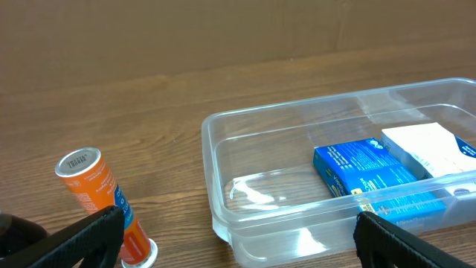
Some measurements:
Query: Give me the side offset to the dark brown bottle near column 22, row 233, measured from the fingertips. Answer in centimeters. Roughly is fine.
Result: For the dark brown bottle near column 22, row 233: 17 centimeters to the left.
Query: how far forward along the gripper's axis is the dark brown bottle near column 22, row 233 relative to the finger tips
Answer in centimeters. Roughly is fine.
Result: 7 centimeters ahead.
